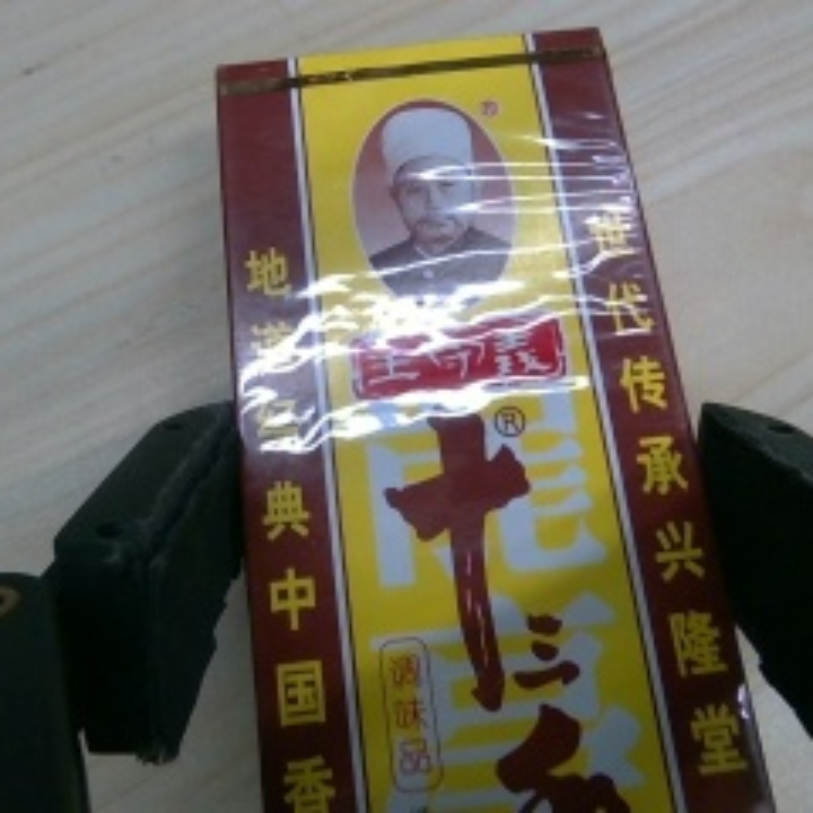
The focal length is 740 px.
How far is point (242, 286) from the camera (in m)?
0.088
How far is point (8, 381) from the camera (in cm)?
12.5
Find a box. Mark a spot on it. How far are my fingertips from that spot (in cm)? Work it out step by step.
Where the fingertips would meet: at (466, 455), depth: about 11.4 cm
Box: at (499, 669), depth: about 7.7 cm
Ahead = object depth - fingertip depth = 7.7 - 11.4 = -3.7 cm
Right of the fingertips: about 0.0 cm
Down from the fingertips: about 2.0 cm
Distance = sqrt(ahead^2 + right^2 + down^2) = sqrt((-3.7)^2 + 0.0^2 + 2.0^2) = 4.2 cm
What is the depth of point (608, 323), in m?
0.087
